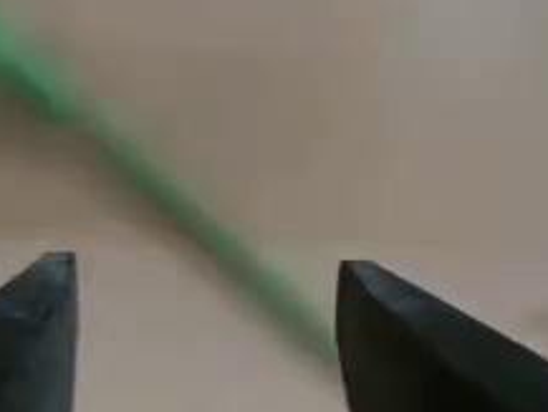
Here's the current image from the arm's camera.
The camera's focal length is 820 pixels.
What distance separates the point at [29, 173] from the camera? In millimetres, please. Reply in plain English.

Around 141mm.

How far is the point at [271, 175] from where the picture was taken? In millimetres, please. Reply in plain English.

That's 151mm.

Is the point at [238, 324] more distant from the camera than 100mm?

Yes

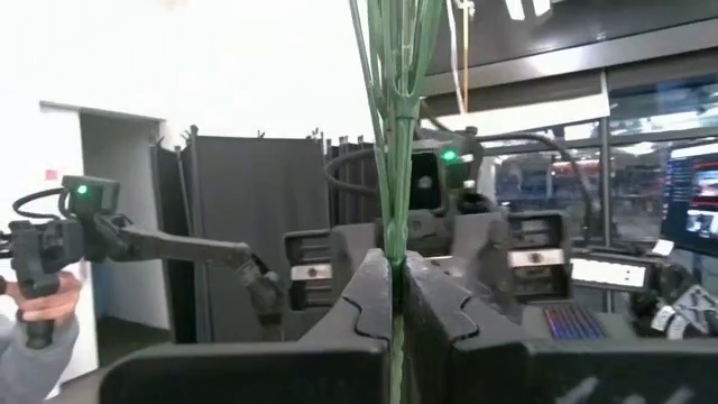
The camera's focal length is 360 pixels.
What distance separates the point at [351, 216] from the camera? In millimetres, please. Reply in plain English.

Around 2604mm.

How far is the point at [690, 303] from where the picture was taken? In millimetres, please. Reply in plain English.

That's 370mm.

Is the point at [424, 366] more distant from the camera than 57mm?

Yes

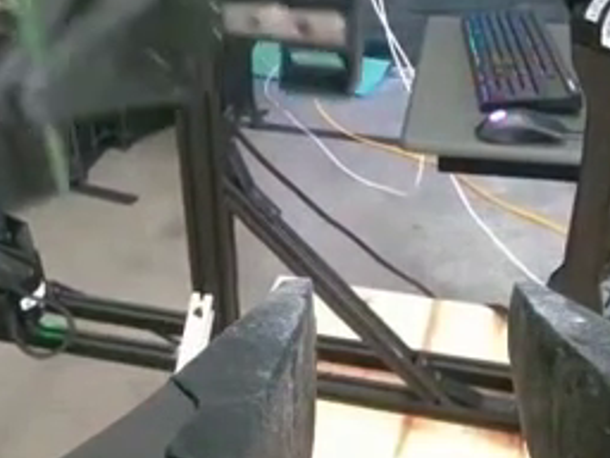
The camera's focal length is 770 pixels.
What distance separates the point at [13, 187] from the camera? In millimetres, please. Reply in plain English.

Around 2650mm.

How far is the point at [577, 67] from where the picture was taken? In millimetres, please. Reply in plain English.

That's 539mm.

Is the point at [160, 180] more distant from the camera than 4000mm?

No

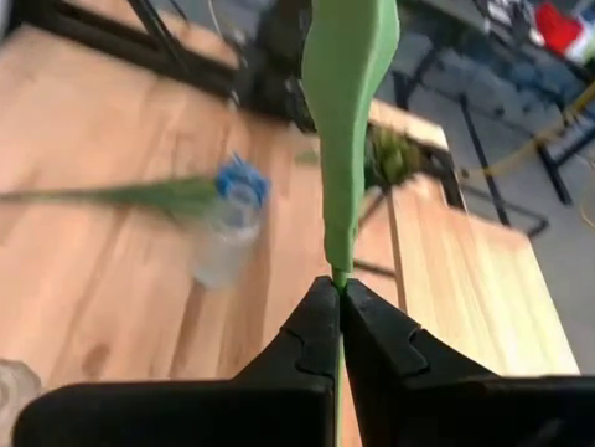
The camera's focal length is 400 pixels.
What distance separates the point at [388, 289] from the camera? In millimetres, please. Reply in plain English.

Around 549mm.

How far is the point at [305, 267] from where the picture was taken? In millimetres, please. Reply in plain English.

That's 517mm.

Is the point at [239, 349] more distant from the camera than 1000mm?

No

